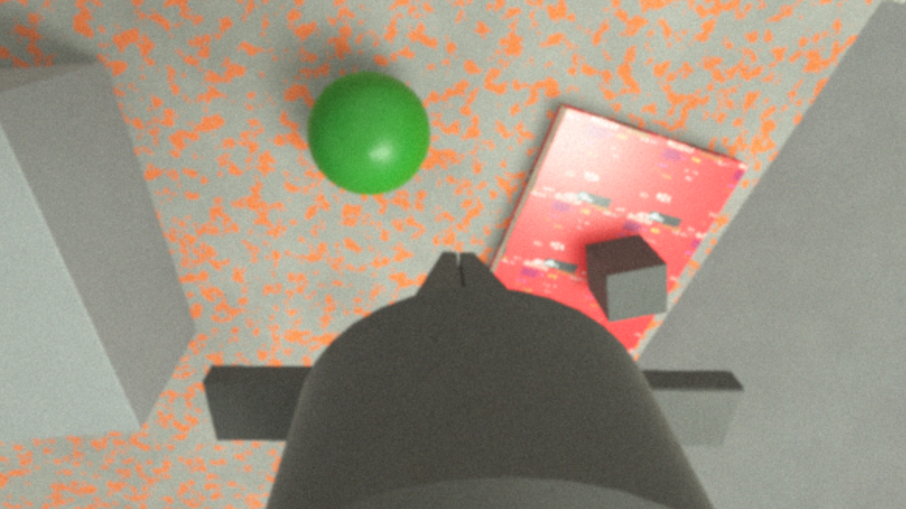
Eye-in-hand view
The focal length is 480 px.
[request] What is the remaining forward travel for the fingers to reach the book @ column 609, row 201?
[reply] 5.6 in
[request] If we only count the gripper's forward direction, how far is the cube @ column 626, row 277 from the fingertips?
[reply] 4.2 in
[request] In a straight line, how far is the ball @ column 368, row 133 from the fingertips?
[reply] 3.7 in
[request] In the wrist camera image, what side-to-side and up-down translation aligns the tool tip with the cube @ column 626, row 277?
[reply] 4.3 in to the right and 3.0 in down
[request] I'm aiming for the book @ column 609, row 201: left or right from here?
[reply] Right
[request] teleop check: sideways distance from claw to the surface at column 86, row 333?
[reply] 7.2 in to the left
[request] What advance is still needed to bring the fingertips level with the surface at column 86, row 333?
[reply] 2.2 in
